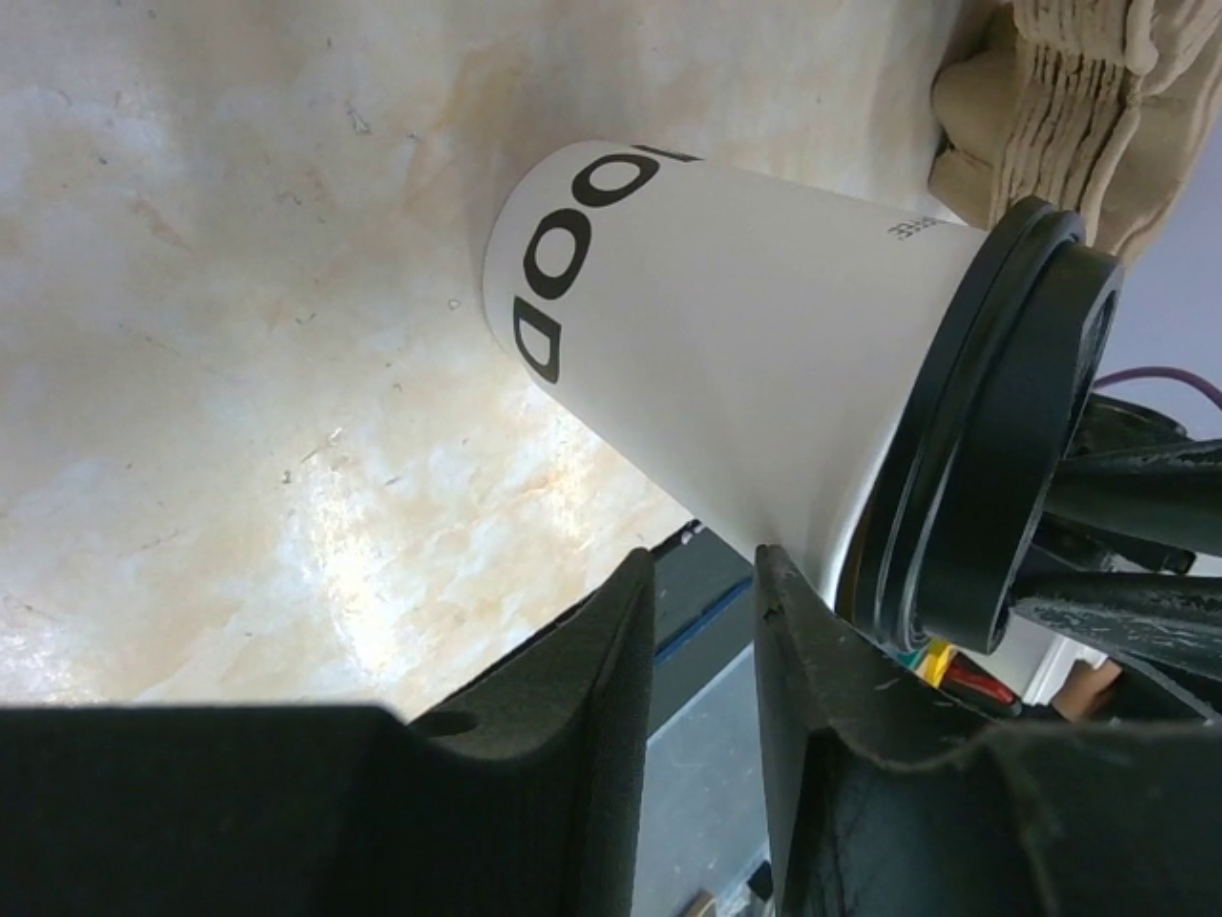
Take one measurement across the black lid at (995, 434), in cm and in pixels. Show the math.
Actual size ≈ 2.4 cm
Edges: (907, 403), (1060, 458)
Size in the image = √((1060 - 907)² + (458 - 403)²) = 163 px
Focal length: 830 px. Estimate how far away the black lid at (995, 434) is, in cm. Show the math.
Depth = focal length · actual size / size in the image = 830 · 2.4 / 163 = 12.2 cm
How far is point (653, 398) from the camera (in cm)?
15.6
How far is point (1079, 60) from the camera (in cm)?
25.9
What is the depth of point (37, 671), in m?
0.154
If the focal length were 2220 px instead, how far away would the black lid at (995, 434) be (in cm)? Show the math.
Depth = focal length · actual size / size in the image = 2220 · 2.4 / 163 = 32.7 cm
